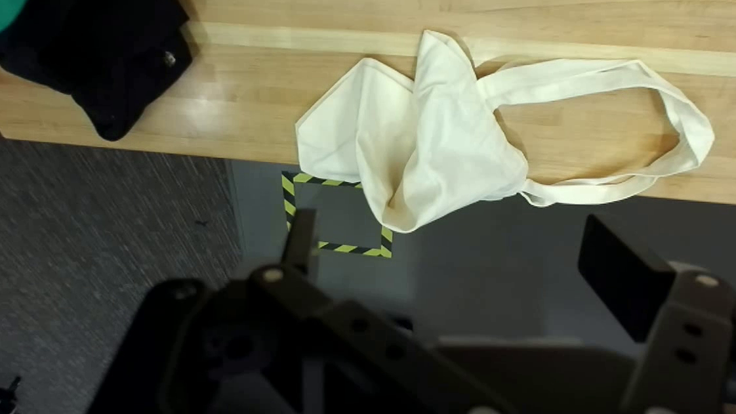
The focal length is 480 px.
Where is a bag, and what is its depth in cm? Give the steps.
Position in the image: (453, 139)
Endpoints: (297, 149), (682, 92)
Size in the image = √((682 - 297)² + (149 - 92)²) = 389 px
Physical size ≈ 44.5 cm
Depth = focal length · physical size / size in the image = 480 · 44.5 / 389 = 54.9 cm
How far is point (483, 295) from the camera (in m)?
2.203
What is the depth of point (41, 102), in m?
0.663
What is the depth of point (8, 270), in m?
2.853
